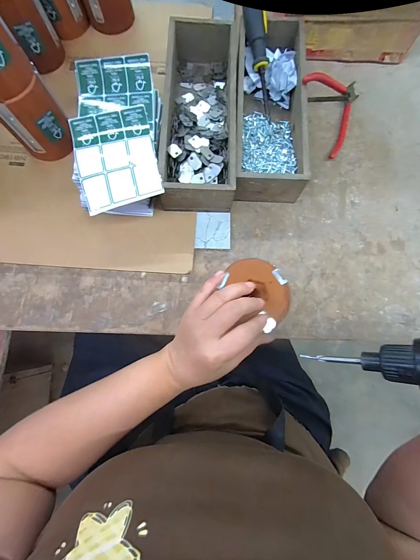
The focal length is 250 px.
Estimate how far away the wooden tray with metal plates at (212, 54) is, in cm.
37.5
